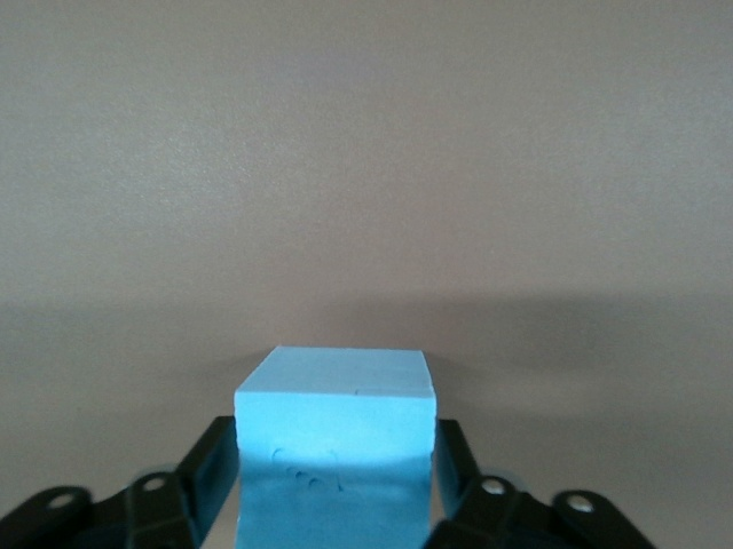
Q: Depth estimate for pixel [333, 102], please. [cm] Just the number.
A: 17.4
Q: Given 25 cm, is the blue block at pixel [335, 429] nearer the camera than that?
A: yes
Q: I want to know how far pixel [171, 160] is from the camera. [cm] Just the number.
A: 17.8
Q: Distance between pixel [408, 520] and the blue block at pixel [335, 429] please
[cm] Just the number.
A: 3.8
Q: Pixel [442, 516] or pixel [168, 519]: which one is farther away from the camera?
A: pixel [442, 516]
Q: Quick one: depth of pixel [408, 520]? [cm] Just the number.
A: 13.7
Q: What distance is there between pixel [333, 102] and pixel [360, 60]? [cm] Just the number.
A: 1.9
